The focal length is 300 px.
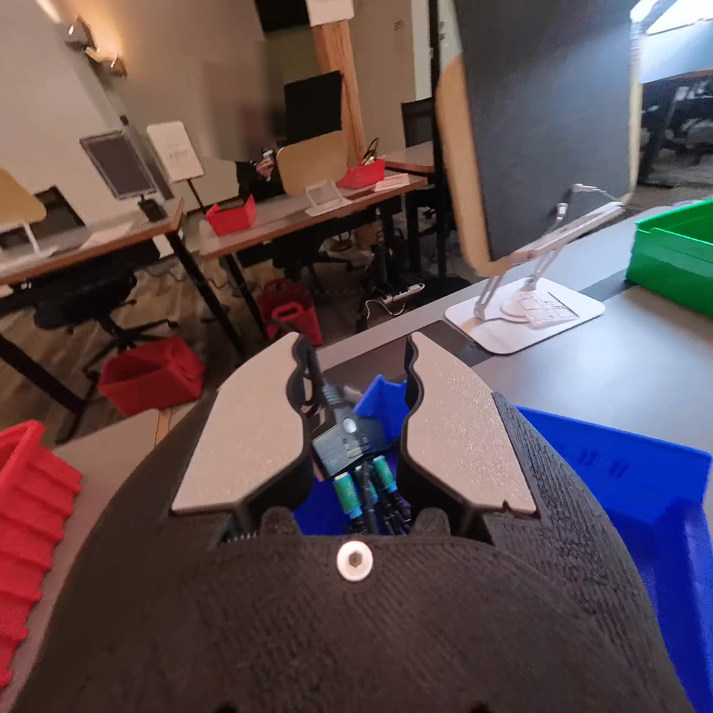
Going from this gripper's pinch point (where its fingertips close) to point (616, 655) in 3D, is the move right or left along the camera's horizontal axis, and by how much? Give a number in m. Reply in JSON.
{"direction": "right", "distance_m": 0.038}

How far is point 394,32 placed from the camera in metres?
3.743

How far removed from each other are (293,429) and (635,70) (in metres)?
0.642

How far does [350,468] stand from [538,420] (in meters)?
0.179

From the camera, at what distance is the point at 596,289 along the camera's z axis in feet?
1.812

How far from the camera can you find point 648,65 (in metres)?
0.546

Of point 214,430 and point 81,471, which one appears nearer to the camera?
point 214,430

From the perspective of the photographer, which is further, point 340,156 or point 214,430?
point 340,156

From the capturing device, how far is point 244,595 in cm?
4.6

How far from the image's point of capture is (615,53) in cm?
37.7

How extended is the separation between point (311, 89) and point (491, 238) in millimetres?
1256

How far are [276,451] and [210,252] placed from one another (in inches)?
60.59

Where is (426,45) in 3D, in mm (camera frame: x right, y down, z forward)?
(866, -3824, 3682)

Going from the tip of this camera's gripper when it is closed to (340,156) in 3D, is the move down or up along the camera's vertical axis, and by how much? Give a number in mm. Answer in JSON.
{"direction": "up", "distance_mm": 982}

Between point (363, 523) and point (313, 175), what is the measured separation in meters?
1.656

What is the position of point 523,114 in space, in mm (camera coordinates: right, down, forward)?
(191, -277, 344)

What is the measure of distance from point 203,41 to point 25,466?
6.857 meters

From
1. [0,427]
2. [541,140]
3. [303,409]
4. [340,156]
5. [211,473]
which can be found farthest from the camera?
[0,427]

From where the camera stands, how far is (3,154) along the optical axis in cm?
282.6

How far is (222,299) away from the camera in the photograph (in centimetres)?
269.2

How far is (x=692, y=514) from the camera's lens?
0.236 m

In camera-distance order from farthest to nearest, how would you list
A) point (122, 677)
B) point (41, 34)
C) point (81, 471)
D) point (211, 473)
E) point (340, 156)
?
1. point (41, 34)
2. point (340, 156)
3. point (81, 471)
4. point (211, 473)
5. point (122, 677)

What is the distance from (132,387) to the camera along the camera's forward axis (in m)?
1.569

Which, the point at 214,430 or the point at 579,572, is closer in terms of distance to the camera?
the point at 579,572

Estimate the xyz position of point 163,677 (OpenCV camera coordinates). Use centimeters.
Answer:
(-2.5, 4.1, 3.8)

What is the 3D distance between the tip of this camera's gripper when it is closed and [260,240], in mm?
1458

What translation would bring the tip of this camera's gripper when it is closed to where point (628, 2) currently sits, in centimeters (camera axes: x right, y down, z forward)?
(33.2, -42.2, 22.1)
